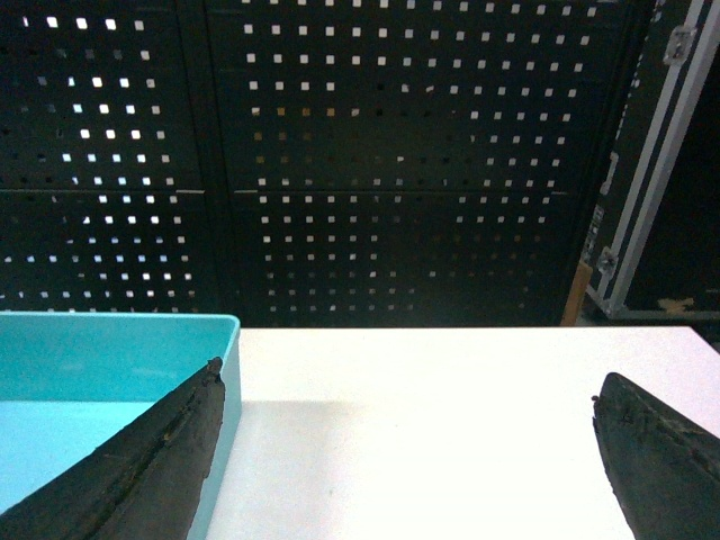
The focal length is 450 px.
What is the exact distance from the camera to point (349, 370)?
0.491m

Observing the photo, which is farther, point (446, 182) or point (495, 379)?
point (446, 182)

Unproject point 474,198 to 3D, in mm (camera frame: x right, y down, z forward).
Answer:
(179, -136, 760)

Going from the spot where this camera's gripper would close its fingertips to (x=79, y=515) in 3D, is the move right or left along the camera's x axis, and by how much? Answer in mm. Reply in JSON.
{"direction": "left", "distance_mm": 48}

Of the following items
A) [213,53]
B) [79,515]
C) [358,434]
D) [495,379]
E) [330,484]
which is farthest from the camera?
[213,53]

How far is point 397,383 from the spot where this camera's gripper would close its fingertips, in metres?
0.387

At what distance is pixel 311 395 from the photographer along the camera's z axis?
0.457 metres

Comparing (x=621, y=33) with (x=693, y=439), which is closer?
(x=693, y=439)

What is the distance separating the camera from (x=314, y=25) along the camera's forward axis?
610 millimetres

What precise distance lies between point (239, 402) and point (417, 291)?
48.7 centimetres

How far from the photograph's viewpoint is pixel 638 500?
8.6 centimetres

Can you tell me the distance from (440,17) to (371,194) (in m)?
0.271

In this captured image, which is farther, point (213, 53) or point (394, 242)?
point (394, 242)

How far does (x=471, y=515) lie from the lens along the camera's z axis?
353 mm

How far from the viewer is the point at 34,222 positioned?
0.737 metres

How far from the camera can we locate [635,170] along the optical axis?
1.389 meters

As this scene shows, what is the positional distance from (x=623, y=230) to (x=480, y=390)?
4.107 feet

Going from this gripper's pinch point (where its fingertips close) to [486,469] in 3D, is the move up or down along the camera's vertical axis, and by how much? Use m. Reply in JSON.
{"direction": "down", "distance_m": 0.142}

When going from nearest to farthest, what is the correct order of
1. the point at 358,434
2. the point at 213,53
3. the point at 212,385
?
the point at 212,385
the point at 358,434
the point at 213,53

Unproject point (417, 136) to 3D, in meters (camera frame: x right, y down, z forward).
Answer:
(0.077, -0.222, 0.700)

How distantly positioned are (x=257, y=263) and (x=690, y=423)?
75.5 cm

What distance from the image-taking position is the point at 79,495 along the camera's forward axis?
64mm

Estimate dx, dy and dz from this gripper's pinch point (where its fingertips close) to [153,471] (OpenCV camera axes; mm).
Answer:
(-44, 9, -28)

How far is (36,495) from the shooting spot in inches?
2.55

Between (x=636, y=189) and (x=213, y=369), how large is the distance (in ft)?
5.199

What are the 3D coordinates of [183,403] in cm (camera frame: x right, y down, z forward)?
(-3.4, 2.3, 8.4)

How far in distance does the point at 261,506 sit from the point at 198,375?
1.014 feet
